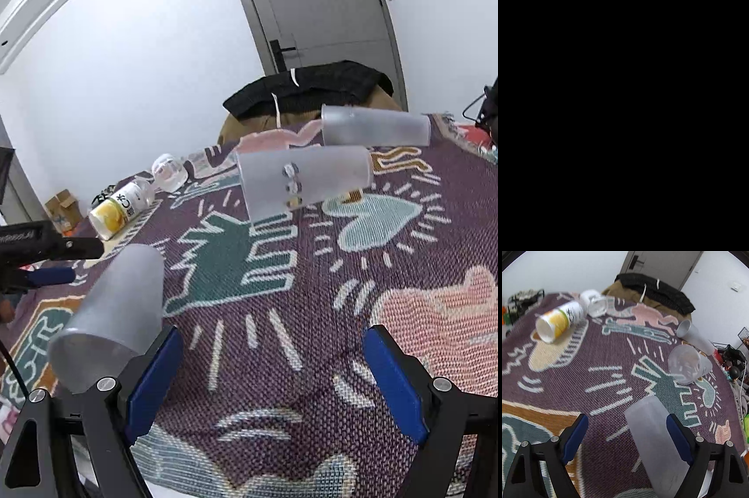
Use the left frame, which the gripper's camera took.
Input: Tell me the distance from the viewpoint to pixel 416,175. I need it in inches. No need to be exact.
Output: approx. 12 inches
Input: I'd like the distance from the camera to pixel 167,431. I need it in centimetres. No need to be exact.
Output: approx. 15 centimetres
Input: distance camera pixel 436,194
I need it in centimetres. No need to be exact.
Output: approx. 25 centimetres
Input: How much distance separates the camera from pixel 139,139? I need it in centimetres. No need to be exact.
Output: approx. 186 centimetres
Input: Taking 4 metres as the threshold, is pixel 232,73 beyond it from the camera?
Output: no
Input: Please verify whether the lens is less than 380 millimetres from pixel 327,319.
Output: yes
